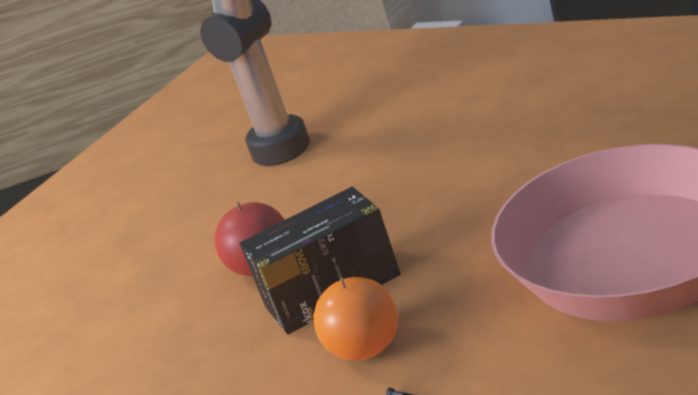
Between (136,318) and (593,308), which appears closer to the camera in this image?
(593,308)

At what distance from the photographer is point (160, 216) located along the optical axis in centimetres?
132.4

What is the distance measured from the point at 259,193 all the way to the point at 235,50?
0.570 ft

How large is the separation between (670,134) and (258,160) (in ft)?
1.656

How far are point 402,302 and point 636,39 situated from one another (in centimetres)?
54.8

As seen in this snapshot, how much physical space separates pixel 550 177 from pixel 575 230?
6.1 centimetres

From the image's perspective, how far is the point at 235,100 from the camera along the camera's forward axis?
1569mm

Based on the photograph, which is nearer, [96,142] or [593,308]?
[593,308]

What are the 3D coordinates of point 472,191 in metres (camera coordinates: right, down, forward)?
(0.134, -0.007, 1.160)

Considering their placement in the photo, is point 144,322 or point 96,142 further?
point 96,142

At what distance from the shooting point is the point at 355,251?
3.383ft

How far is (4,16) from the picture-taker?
130.15 inches

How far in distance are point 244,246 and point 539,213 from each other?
11.41 inches

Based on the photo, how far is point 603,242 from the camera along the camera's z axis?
100.6 centimetres

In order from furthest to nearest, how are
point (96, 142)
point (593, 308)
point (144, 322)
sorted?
point (96, 142), point (144, 322), point (593, 308)

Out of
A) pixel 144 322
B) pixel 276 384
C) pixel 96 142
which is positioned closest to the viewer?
pixel 276 384

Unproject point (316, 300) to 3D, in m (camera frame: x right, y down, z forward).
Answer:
(-0.031, 0.099, 1.032)

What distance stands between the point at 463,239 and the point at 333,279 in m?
0.146

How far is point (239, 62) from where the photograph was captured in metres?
1.296

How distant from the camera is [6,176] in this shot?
3.541 m

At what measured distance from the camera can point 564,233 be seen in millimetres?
1037

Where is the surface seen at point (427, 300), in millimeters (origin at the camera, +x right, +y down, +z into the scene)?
(74, 98, 1015)

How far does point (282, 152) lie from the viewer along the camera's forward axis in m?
1.339
